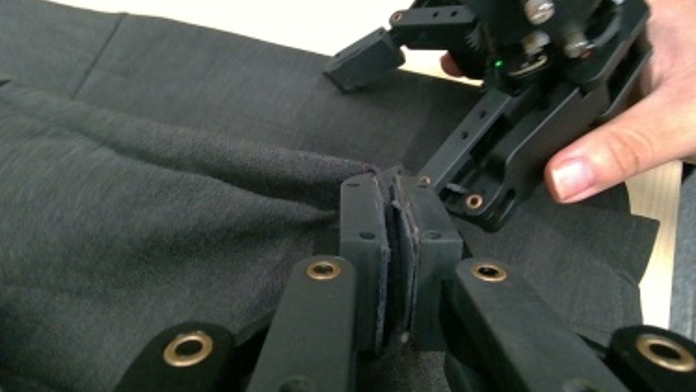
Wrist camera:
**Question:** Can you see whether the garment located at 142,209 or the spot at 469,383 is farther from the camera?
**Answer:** The garment located at 142,209

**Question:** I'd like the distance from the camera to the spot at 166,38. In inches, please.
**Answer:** 9.2 inches

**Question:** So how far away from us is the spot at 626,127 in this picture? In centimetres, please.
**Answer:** 14.1 centimetres

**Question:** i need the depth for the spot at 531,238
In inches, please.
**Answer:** 7.7 inches

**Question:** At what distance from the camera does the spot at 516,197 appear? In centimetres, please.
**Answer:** 14.8 centimetres

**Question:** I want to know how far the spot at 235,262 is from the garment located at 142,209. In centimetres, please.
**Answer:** 4.7 centimetres

